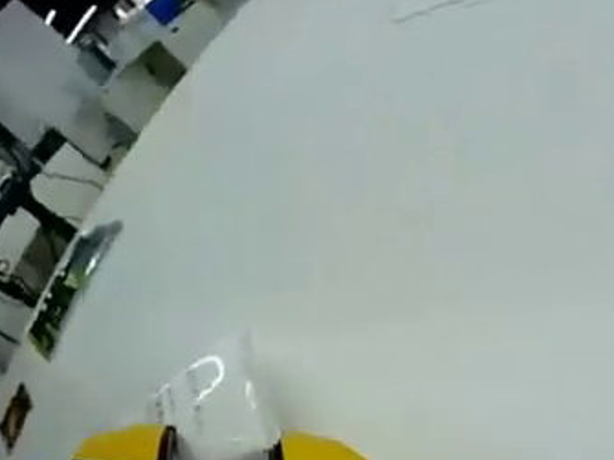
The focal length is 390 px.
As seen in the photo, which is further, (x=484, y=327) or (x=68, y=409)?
(x=68, y=409)

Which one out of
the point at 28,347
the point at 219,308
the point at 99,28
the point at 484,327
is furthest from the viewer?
the point at 99,28

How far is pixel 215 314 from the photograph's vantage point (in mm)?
189

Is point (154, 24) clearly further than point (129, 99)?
No

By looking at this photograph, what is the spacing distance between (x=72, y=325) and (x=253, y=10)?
2.193 feet

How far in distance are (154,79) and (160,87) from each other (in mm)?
90

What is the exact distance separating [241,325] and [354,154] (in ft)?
0.344

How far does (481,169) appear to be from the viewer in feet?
0.485

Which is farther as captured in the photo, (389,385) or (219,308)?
(219,308)

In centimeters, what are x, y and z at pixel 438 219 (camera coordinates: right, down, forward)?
(5.2, -0.5, 14.7)

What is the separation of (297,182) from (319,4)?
1.091ft

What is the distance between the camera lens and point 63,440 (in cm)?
19.6

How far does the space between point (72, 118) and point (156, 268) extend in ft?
13.523

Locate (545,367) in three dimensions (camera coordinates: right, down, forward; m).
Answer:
(0.071, 0.037, 0.091)

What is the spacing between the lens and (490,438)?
8.8 cm

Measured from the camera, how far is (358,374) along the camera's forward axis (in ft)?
0.413

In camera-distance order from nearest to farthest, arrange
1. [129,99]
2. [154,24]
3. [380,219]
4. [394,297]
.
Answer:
1. [394,297]
2. [380,219]
3. [154,24]
4. [129,99]

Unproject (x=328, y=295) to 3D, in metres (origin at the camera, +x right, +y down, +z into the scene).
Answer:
(0.009, 0.026, 0.155)

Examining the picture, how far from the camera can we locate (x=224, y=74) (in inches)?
18.47

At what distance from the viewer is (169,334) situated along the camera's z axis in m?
0.201

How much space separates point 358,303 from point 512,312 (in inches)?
2.32

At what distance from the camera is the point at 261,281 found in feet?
0.606

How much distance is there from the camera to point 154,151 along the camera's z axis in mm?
446
